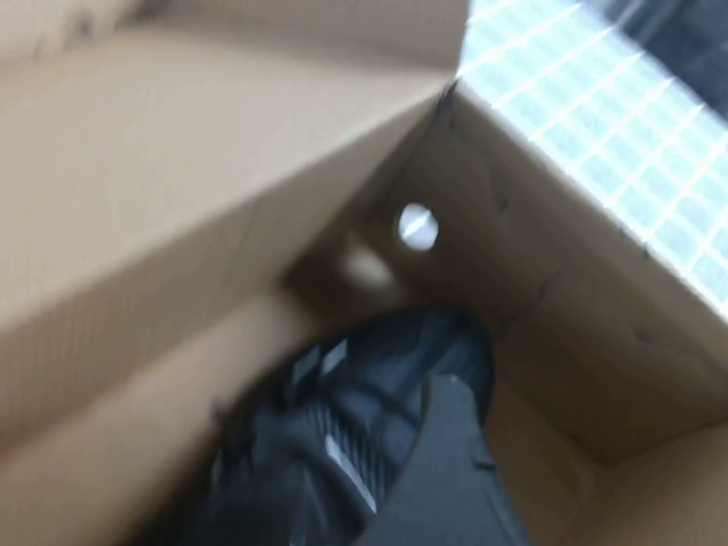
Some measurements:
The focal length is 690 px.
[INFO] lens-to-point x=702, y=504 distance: 27.2 cm
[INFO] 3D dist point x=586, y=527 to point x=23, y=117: 30.3 cm
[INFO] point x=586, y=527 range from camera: 33.2 cm
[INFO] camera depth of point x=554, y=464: 36.9 cm
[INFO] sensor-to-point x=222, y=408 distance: 31.3 cm
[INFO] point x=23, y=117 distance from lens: 26.3 cm
